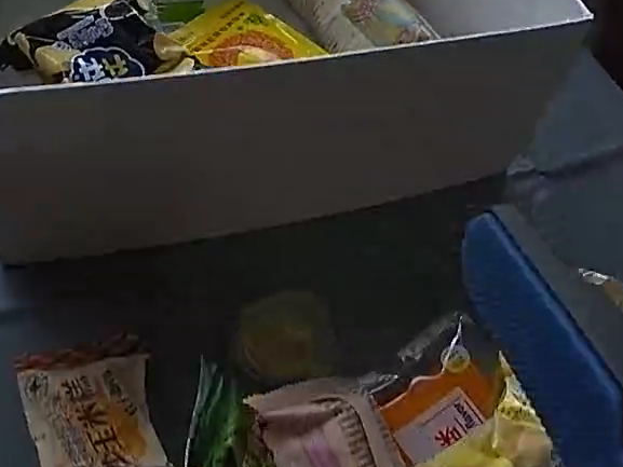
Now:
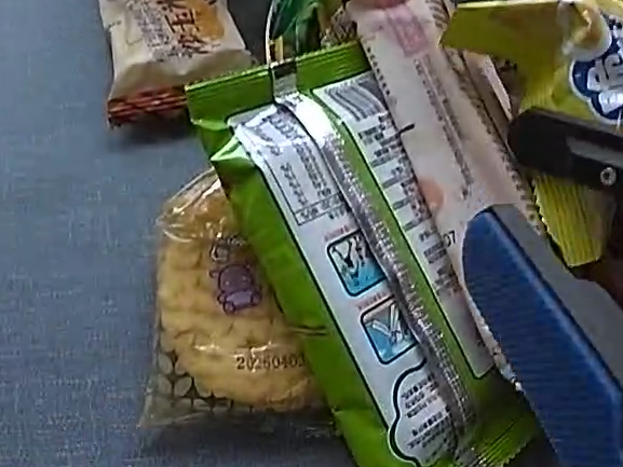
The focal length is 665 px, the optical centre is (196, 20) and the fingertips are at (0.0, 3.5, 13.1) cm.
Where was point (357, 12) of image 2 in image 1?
[274, 440]
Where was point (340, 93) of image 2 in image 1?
out of view
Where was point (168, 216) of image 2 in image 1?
out of view
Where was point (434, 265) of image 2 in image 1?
out of view
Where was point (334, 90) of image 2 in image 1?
out of view
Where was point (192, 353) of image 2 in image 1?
out of view
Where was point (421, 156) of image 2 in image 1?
out of view
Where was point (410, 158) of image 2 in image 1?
out of view
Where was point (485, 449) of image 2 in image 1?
out of view
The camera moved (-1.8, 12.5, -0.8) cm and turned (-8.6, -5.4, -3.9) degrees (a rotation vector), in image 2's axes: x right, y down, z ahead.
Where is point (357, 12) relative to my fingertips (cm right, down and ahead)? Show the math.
Match in image 1: (274, 440)
Lens distortion: too large to triangulate
Estimated depth ≈ 22.9 cm
Right of the camera ≈ 5.7 cm
Down from the camera ≈ -0.3 cm
From the fingertips = (right, down, depth) - fingertips = (5.7, -0.3, 22.9) - (0.0, 3.5, 13.1) = (5.7, -3.8, 9.8) cm
Between the fingers? no
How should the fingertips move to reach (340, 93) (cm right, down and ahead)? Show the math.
Match in image 1: out of view, so can't triangulate
Estimated depth ≈ 21.4 cm
Right of the camera = (x - centre x) * depth / focal length = (340 - 196) * 21.4 / 665 = 4.6 cm
Down from the camera = (y - centre y) * depth / focal length = (93 - 20) * 21.4 / 665 = 2.3 cm
From the fingertips = (right, down, depth) - fingertips = (4.6, 2.3, 21.4) - (0.0, 3.5, 13.1) = (4.6, -1.2, 8.3) cm
Between the fingers? no
